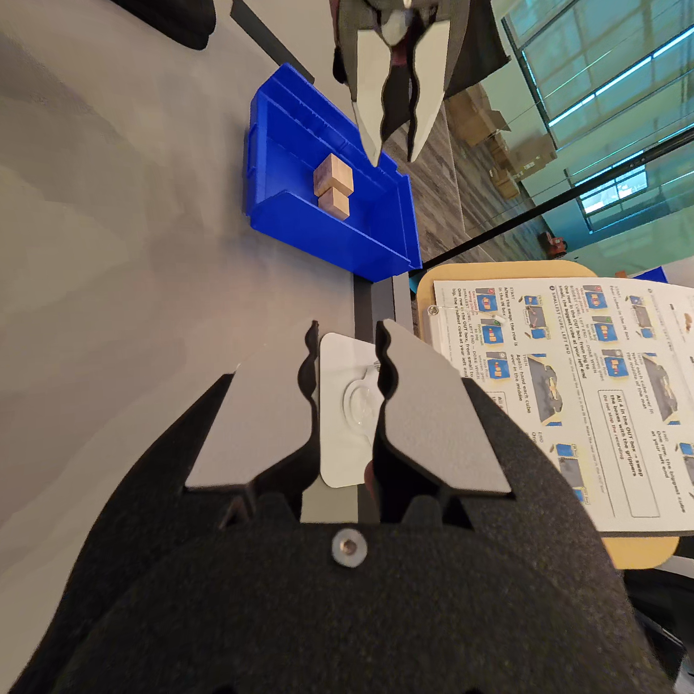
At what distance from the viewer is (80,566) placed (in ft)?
0.163

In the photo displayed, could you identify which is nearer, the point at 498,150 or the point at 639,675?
the point at 639,675

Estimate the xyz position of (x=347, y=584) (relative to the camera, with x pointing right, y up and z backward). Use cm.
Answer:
(0.0, -3.7, -4.5)

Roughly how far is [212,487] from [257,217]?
0.391 m

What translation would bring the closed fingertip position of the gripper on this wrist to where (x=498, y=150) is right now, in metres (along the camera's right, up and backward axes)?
(2.519, 3.249, -4.696)

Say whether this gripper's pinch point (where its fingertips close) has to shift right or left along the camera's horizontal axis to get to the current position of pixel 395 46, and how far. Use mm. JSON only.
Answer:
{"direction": "right", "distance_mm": 42}

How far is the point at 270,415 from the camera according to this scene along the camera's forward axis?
78 millimetres

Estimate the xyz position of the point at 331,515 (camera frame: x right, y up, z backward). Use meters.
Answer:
(-0.021, -0.226, -0.390)

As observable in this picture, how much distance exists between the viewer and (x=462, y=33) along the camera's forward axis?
0.733ft

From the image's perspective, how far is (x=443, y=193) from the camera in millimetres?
3027

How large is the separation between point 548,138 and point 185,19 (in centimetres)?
660.9

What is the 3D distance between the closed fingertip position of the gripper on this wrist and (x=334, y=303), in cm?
35.5

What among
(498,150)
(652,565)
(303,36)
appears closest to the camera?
(652,565)

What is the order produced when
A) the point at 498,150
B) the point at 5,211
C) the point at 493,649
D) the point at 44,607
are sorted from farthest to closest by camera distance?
the point at 498,150, the point at 5,211, the point at 44,607, the point at 493,649

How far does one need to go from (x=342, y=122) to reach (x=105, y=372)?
0.486 metres

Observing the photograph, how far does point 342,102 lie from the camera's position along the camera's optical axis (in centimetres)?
74.9

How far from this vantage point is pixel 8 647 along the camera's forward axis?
19.5 cm

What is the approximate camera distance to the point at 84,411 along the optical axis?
24.8cm

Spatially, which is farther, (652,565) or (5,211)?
(652,565)

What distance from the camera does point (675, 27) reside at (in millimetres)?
3933

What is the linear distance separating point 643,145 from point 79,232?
764.7 cm

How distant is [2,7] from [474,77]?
1.161 meters

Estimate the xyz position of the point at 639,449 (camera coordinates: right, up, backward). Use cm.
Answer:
(31.1, -10.9, -30.9)

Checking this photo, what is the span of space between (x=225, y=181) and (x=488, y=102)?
202.13 inches

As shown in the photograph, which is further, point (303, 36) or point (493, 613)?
point (303, 36)

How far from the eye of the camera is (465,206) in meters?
3.442

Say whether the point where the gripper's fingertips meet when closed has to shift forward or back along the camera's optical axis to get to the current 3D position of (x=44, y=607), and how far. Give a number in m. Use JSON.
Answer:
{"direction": "forward", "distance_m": 0.066}
